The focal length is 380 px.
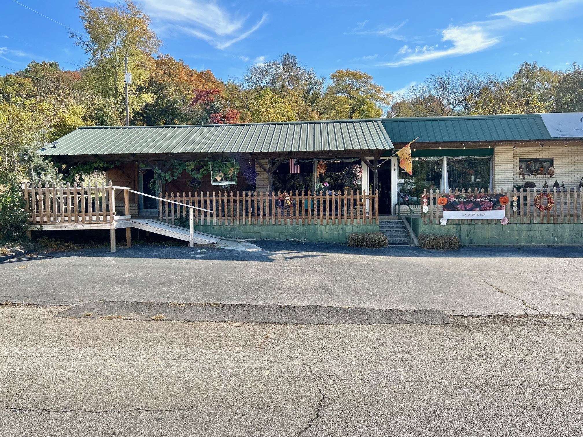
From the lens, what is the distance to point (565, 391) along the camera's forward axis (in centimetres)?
344

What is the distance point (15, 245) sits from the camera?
10.4 meters

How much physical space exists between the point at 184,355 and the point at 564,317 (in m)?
5.39

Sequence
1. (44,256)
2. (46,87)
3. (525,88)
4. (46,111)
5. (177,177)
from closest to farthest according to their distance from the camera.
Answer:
(44,256) < (177,177) < (46,111) < (46,87) < (525,88)

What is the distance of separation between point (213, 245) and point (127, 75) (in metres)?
22.8

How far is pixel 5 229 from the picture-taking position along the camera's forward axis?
10656 millimetres

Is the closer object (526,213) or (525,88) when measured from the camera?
(526,213)

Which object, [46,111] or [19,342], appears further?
[46,111]

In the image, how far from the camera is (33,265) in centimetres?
885

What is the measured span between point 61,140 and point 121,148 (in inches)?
119

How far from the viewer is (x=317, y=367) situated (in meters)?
3.97

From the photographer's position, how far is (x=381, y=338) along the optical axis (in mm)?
4801

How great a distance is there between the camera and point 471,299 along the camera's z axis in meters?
6.45

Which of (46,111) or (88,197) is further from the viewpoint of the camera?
(46,111)

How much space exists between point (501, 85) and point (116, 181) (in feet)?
120

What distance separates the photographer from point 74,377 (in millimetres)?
3736

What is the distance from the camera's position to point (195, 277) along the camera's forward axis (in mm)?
7781

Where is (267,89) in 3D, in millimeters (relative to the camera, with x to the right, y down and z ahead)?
(-2279, -12460, 36469)

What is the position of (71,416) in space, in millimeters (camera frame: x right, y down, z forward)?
(-1795, 1614, 3078)

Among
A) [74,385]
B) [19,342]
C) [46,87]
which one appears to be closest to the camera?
[74,385]

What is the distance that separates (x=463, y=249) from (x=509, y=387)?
859cm

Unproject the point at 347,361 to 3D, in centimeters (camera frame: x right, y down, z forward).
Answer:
(61, 156, 412)

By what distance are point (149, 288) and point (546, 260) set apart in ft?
31.5
